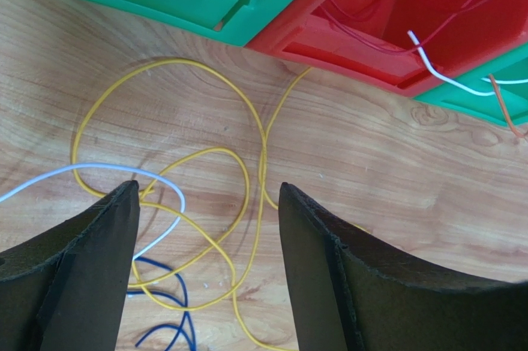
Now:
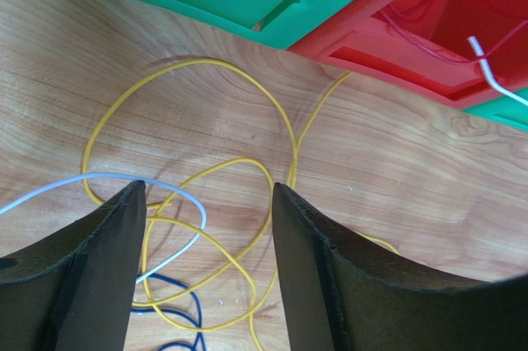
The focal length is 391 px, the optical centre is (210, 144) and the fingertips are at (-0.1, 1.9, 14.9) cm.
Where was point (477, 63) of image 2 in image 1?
[414, 52]
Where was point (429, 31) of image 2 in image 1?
[380, 30]
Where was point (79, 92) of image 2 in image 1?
[67, 91]
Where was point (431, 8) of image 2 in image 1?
[379, 9]
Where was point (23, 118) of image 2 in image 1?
[18, 115]
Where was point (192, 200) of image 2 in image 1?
[173, 187]
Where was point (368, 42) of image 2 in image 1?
[316, 38]
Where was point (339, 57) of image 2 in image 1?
[292, 51]
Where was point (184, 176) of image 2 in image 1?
[164, 165]
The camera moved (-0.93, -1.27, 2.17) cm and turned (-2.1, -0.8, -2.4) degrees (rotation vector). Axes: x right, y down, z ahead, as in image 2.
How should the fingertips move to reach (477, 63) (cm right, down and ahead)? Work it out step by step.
In image 1: (414, 52)
Lens distortion: small
Corrected for the turn = (414, 52) rotated by (2.1, 0.8, 2.4) degrees = (427, 45)
Shift in x = 427 - 477 = -50 px
Pixels from centre = 427 - 210 = 217 px
Depth = (focal length * move right - pixels from centre * move ahead) / shift = (391 * (-0.93) - 217 * 2.17) / (-50) = (-363.63 - 470.89) / (-50) = -834.52 / (-50) = 16.7 cm
Right of the camera: about 11.6 cm
Down from the camera: about -3.5 cm
Offset = (right, down, depth) - fingertips = (11.6, -3.5, 16.7) - (-0.1, 1.9, 14.9) = (11.7, -5.4, 1.8) cm
Is that point where the fingertips would close? no
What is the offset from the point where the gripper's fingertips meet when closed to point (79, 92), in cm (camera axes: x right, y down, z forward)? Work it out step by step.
In image 1: (67, 91)
Lens distortion: small
Corrected for the turn = (67, 91) rotated by (2.1, 0.8, 2.4) degrees = (75, 71)
Shift in y = 71 - 92 = -21 px
Pixels from centre = 71 - 144 = -73 px
Depth = (focal length * move down - pixels from centre * move ahead) / shift = (391 * (-1.27) - (-73) * 2.17) / (-21) = (-496.57 - (-158.41)) / (-21) = -338.16 / (-21) = 16.1 cm
Right of the camera = (x - centre x) * depth / focal length = (79 - 210) * 16.1 / 391 = -5.4 cm
Down from the camera = (y - centre y) * depth / focal length = (92 - 144) * 16.1 / 391 = -2.1 cm
Offset = (right, down, depth) - fingertips = (-5.4, -2.1, 16.1) - (-0.1, 1.9, 14.9) = (-5.3, -4.0, 1.2) cm
Is that point where the fingertips would close? no
